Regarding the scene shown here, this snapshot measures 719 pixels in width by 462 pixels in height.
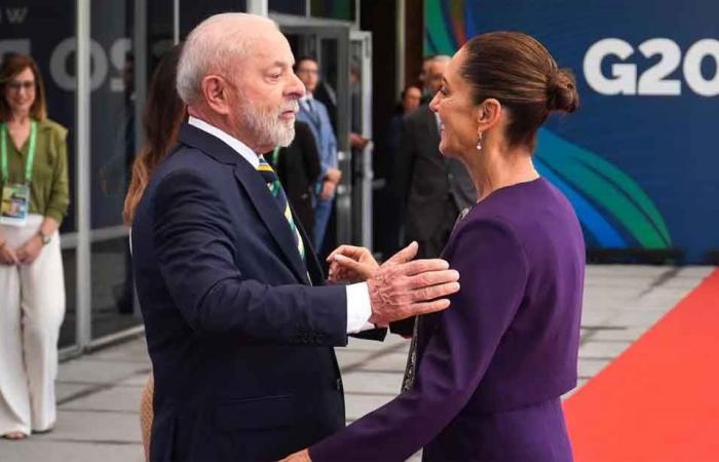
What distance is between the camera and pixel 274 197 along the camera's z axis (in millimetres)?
4951

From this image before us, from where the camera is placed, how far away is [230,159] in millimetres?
4851

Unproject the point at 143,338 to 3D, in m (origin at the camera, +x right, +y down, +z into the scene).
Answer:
(-1.54, 0.76, 17.56)

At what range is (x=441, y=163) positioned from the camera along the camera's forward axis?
16.6 m

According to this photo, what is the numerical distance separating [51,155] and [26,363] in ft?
3.50

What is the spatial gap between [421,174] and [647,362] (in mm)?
2019

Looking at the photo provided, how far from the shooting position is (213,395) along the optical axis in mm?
4741

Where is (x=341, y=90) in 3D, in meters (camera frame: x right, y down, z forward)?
(-0.16, -1.26, 22.18)

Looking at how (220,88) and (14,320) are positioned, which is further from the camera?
(14,320)

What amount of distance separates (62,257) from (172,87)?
27.0 feet

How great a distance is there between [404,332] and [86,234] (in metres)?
11.3

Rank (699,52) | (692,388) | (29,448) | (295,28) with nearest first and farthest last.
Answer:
(29,448), (692,388), (295,28), (699,52)

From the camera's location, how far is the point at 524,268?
4.43m

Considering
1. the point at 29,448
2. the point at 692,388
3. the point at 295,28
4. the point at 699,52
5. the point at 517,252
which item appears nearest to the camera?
the point at 517,252

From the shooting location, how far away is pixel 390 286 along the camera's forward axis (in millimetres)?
4526

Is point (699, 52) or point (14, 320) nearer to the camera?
point (14, 320)

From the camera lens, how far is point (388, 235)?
26.2 meters

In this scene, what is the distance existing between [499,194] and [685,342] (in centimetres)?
1316

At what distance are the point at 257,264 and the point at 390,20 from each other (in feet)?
77.7

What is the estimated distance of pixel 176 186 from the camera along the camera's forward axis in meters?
4.65

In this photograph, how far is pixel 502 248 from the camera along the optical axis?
174 inches

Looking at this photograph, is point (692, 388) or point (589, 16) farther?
point (589, 16)

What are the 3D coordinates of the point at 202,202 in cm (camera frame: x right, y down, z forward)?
(-29, -5, 462)
